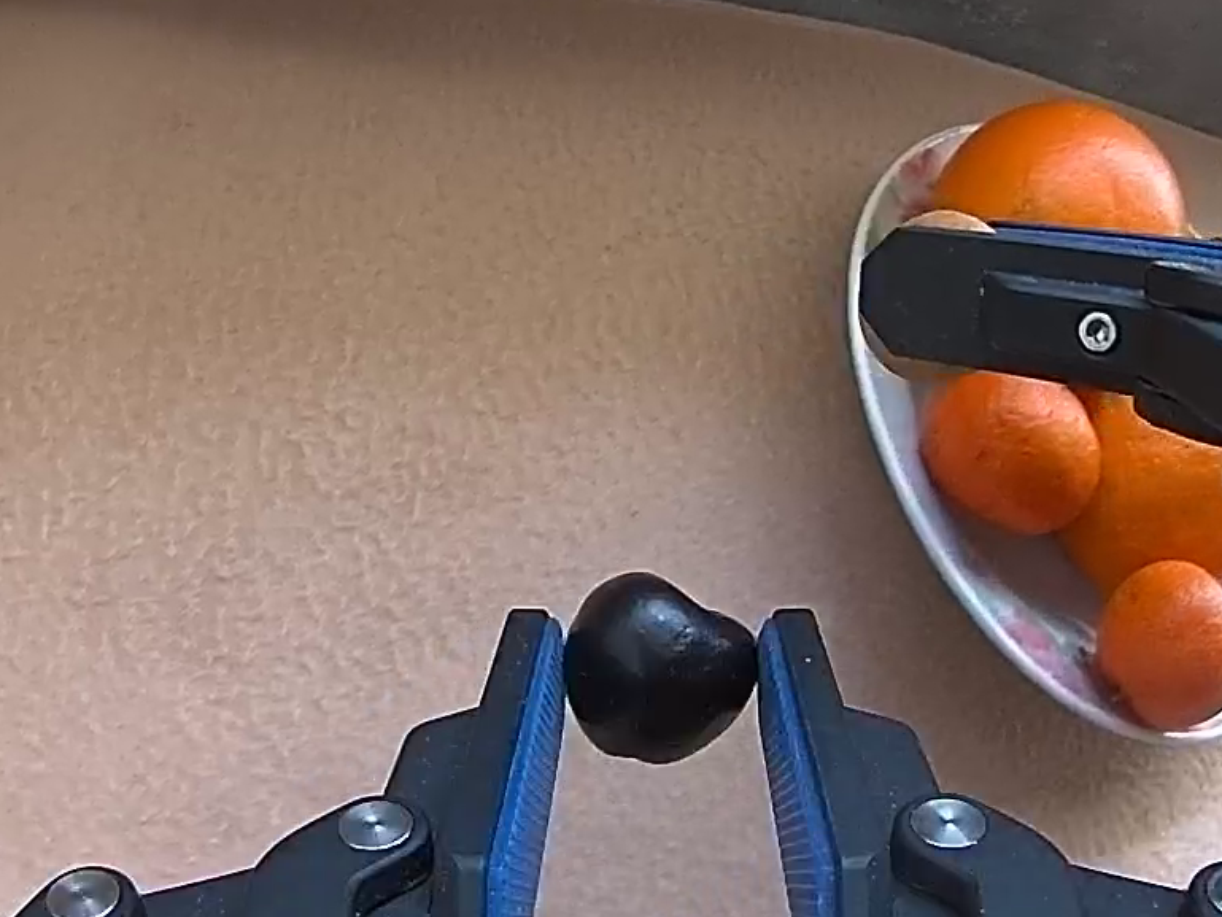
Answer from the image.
Can you see whether the small dark fruit @ (658, 671) or the tan blanket @ (45, 366) is farther from the camera?
Answer:
The tan blanket.
Judging by the image, how wide do you think the small dark fruit @ (658, 671) is? A rough figure will do.
Answer:
23mm.
